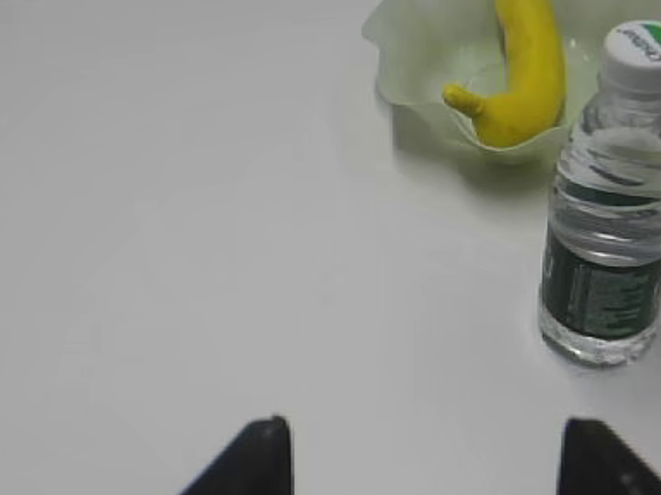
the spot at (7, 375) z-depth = 44.4 cm
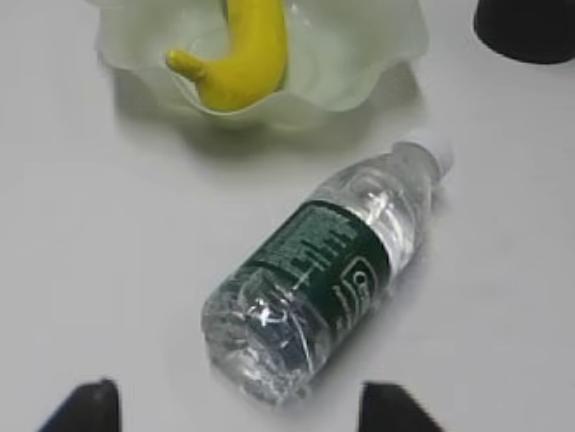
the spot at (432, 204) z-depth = 49.4 cm
